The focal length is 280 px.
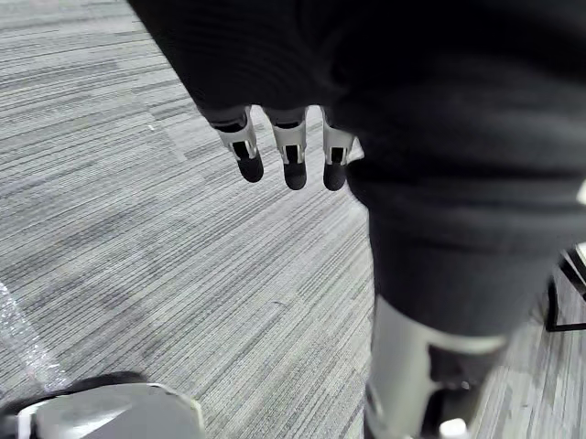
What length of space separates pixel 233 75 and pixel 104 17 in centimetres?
88.1

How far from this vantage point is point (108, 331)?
45.6 cm

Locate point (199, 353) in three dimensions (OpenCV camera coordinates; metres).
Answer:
(-0.187, 0.232, 0.512)

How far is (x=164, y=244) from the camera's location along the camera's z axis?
0.548m

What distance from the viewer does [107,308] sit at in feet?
1.528

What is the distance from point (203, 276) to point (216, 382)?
19.8cm

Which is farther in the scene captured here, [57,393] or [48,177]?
[48,177]

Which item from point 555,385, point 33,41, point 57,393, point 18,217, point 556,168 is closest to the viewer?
point 556,168

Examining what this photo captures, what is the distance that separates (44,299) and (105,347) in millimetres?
119

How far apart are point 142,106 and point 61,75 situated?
0.494 feet

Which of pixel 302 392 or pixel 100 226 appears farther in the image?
pixel 302 392

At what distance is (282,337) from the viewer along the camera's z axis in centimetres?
60.3

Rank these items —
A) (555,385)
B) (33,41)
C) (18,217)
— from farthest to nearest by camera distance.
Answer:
(555,385) → (33,41) → (18,217)

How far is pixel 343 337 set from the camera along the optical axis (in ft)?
2.237

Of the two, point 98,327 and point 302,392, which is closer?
point 98,327

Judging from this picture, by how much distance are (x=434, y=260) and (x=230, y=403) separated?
57.0cm

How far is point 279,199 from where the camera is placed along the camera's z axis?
734 millimetres

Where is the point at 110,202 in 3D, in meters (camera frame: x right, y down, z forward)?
(-0.360, -0.048, 0.525)

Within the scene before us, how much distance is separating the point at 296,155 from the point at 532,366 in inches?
49.51

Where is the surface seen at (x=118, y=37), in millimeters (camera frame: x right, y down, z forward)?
(-436, -457, 661)

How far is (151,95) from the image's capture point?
0.651 m

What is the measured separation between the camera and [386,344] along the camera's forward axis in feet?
0.253

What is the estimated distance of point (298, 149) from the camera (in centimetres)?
16.4
